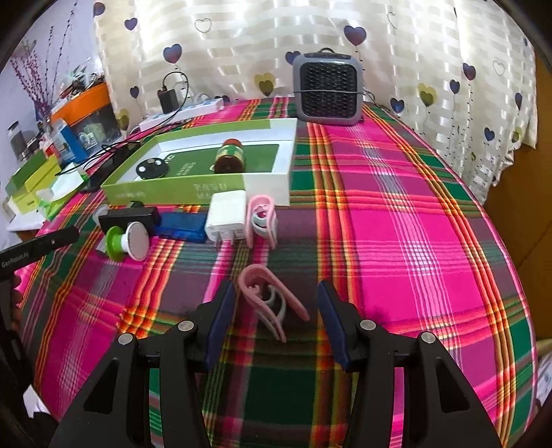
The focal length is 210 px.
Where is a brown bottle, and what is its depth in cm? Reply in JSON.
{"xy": [230, 159], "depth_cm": 20.4}
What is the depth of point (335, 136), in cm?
28.8
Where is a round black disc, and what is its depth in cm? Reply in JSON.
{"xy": [152, 168], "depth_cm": 24.5}
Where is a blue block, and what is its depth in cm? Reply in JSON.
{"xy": [181, 226], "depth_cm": 16.7}
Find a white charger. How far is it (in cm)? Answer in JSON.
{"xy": [226, 217], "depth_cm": 16.1}
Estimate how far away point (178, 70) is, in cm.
44.5
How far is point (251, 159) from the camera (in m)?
0.253
